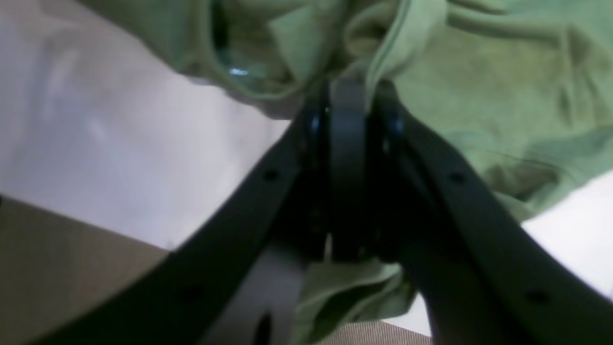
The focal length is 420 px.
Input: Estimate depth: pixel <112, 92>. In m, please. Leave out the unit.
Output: 0.25
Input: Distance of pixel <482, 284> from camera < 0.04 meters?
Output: no
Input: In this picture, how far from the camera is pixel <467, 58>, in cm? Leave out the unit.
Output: 19
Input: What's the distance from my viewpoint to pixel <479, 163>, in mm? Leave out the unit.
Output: 193
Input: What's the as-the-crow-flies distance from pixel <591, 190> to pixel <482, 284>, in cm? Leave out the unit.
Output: 20
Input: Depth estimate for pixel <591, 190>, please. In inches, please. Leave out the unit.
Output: 8
